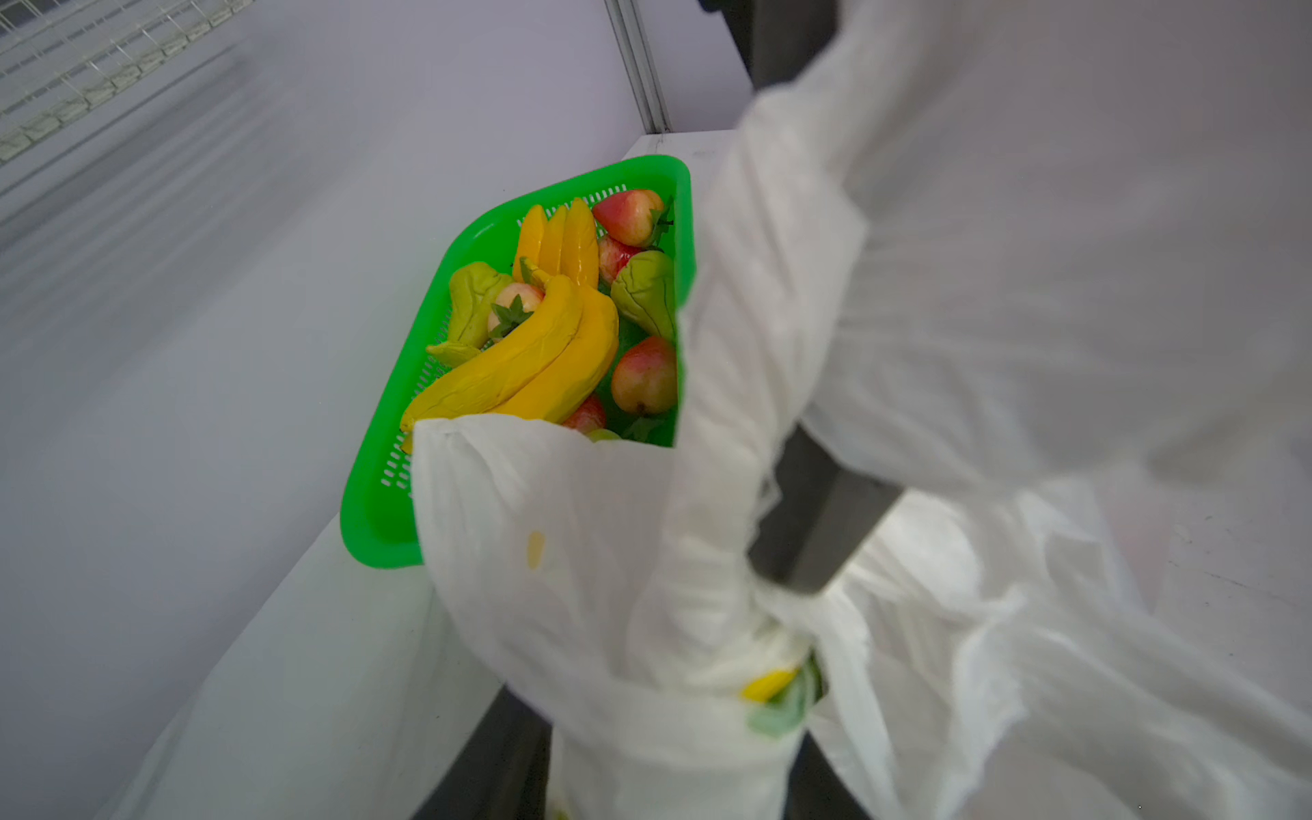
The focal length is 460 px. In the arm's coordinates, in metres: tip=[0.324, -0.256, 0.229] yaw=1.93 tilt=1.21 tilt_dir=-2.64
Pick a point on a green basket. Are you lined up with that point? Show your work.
Green basket: at (380, 536)
Going straight down, the gripper lands at: (780, 769)
Gap right in the picture ≈ -0.224 m
Gap up in the picture ≈ 0.116 m
Picture right, in the arm's axes = (cos(yaw), sin(yaw)) = (cos(1.93), sin(1.93)) = (-0.352, 0.936)
Picture up, in the arm's axes = (-sin(yaw), cos(yaw)) = (-0.936, -0.352)
Move = gap right * picture right + gap up * picture up = -0.224 * (-0.352, 0.936) + 0.116 * (-0.936, -0.352) = (-0.030, -0.250) m
New position = tip + move = (0.324, -0.256) + (-0.030, -0.250) = (0.294, -0.506) m
Length of the move = sqrt((-0.030)^2 + (-0.250)^2) = 0.252 m
Lined up (within 0.02 m)? 0.252 >= 0.02, so no
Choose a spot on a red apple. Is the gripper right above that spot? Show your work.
Red apple: at (644, 383)
Going straight down, the gripper lands at: (780, 769)
Gap right in the picture ≈ -0.051 m
Gap up in the picture ≈ 0.224 m
Picture right, in the arm's axes = (cos(yaw), sin(yaw)) = (cos(1.93), sin(1.93)) = (-0.352, 0.936)
Picture up, in the arm's axes = (-sin(yaw), cos(yaw)) = (-0.936, -0.352)
Move = gap right * picture right + gap up * picture up = -0.051 * (-0.352, 0.936) + 0.224 * (-0.936, -0.352) = (-0.192, -0.127) m
New position = tip + move = (0.324, -0.256) + (-0.192, -0.127) = (0.132, -0.383) m
Length of the move = sqrt((-0.192)^2 + (-0.127)^2) = 0.230 m
Lined up (within 0.02 m)? 0.230 >= 0.02, so no
